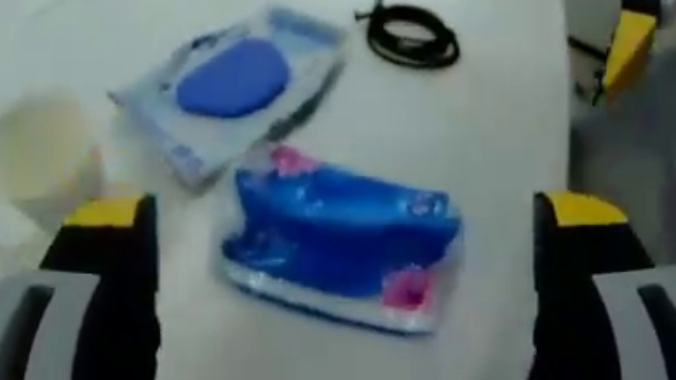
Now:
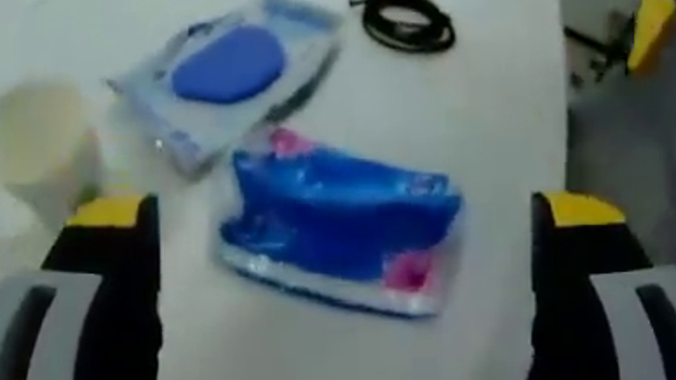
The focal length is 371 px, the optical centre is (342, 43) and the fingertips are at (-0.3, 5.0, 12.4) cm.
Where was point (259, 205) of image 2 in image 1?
[261, 222]
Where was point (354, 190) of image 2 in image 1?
[355, 209]
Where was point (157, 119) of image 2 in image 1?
[161, 133]
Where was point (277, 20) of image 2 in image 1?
[282, 33]
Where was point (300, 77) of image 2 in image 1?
[304, 92]
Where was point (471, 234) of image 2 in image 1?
[468, 253]
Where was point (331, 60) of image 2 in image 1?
[336, 74]
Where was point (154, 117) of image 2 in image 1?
[158, 131]
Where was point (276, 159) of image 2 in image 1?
[278, 177]
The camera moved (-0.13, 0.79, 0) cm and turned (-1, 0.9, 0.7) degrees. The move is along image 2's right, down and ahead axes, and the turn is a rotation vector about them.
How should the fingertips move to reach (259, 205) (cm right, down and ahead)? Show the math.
Match in image 1: (261, 222)
Lens distortion: too large to triangulate
Depth by eye ≈ 18.7 cm
Right of the camera ≈ -4.6 cm
Down from the camera ≈ 8.9 cm
From the fingertips = (right, down, depth) − fingertips = (-4.6, 8.9, 18.7) − (-0.3, 5.0, 12.4) = (-4.3, 3.9, 6.3) cm
Would closing now pinch that exact spot? no
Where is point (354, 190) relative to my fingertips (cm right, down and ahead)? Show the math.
Match in image 1: (355, 209)
Lens distortion: too large to triangulate
Depth by eye ≈ 19.6 cm
Right of the camera ≈ 0.7 cm
Down from the camera ≈ 8.3 cm
From the fingertips = (right, down, depth) − fingertips = (0.7, 8.3, 19.6) − (-0.3, 5.0, 12.4) = (1.0, 3.3, 7.2) cm
Would closing now pinch that exact spot? no
